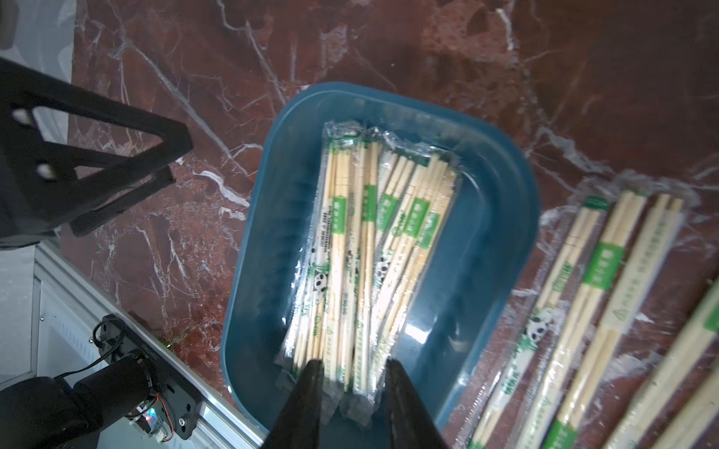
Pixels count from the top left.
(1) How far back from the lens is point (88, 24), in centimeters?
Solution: 32.2 cm
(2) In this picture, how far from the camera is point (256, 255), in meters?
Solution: 0.195 m
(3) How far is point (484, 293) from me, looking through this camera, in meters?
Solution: 0.149 m
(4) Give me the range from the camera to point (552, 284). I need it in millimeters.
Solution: 171 mm
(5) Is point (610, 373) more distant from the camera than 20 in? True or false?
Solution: false
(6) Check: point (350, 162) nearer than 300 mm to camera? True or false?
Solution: true
